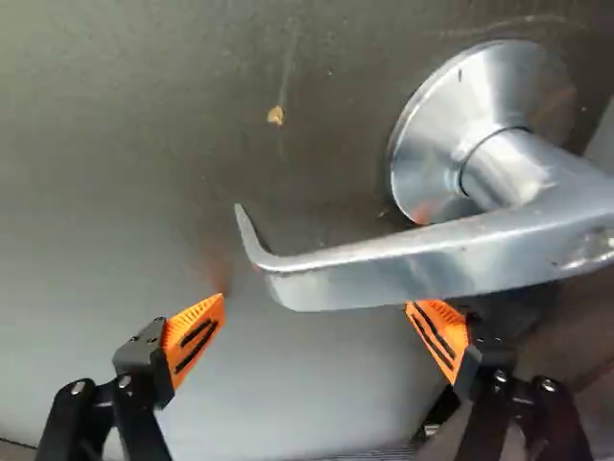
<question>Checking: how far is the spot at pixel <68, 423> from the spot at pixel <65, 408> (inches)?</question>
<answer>0.3 in.</answer>
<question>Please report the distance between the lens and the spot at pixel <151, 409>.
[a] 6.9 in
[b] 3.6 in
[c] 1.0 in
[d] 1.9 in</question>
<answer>b</answer>
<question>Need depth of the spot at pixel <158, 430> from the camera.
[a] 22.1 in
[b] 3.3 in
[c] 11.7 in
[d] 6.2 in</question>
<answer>b</answer>
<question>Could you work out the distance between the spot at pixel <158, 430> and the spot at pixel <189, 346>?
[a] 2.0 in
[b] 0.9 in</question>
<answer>a</answer>
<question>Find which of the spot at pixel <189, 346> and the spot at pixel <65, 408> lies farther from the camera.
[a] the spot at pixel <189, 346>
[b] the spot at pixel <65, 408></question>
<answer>a</answer>
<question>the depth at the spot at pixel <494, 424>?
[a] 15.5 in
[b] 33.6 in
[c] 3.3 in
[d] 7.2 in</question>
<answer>c</answer>
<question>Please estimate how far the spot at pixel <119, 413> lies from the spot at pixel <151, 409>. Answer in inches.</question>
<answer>0.5 in.</answer>
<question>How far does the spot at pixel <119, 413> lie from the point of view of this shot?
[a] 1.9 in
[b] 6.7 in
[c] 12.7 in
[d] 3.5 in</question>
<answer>d</answer>
